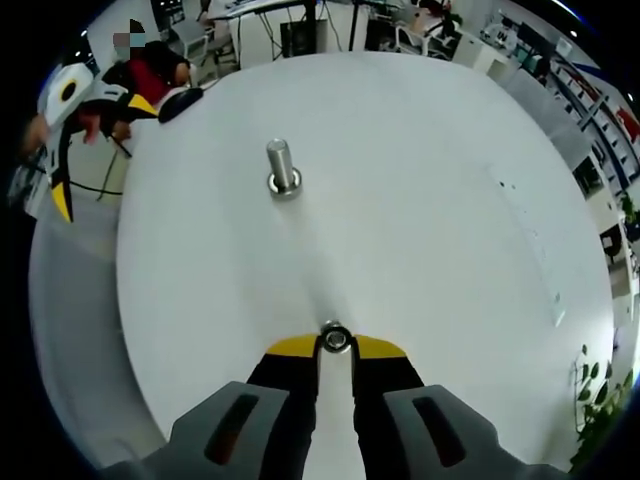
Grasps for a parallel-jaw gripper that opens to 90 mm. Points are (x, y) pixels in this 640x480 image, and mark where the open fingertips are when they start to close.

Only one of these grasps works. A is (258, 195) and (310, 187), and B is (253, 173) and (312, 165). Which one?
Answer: B

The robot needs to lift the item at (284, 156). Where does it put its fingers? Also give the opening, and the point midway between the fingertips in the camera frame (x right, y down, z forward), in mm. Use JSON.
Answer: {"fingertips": [[261, 174], [303, 163]], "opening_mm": 41, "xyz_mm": [-43, -71, 186]}

